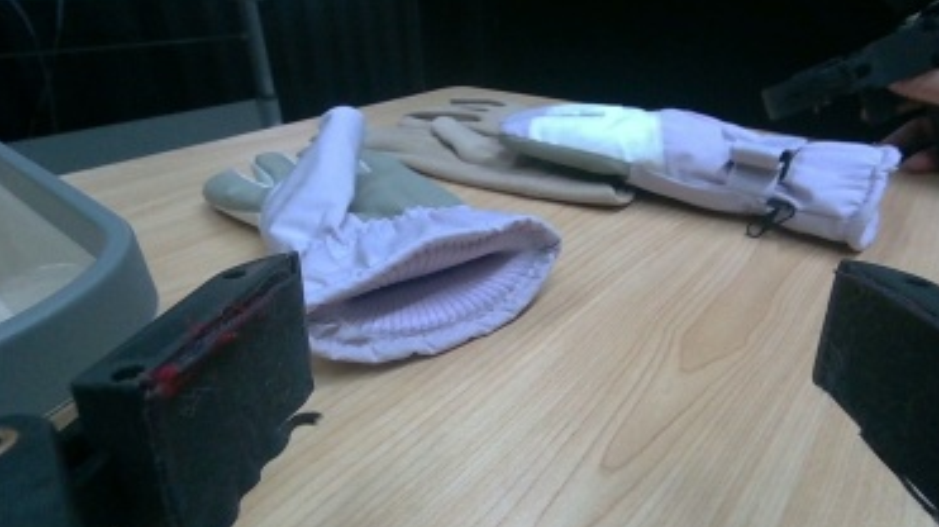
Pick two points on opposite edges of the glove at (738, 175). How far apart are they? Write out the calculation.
Actual size ~ 22.3 cm
Endpoints: (501, 133), (880, 201)
Size in pixels = sqrt((880 - 501)**2 + (201 - 133)**2) = 385 px
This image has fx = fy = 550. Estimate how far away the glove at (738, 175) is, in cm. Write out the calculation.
Distance = focal length * actual size / size in pixels = 550 * 22.3 / 385 = 31.9 cm
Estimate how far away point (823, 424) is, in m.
0.182
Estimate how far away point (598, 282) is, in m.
0.267
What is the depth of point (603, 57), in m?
0.741
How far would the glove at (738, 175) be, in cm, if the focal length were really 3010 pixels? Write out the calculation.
Distance = focal length * actual size / size in pixels = 3010 * 22.3 / 385 = 174.3 cm
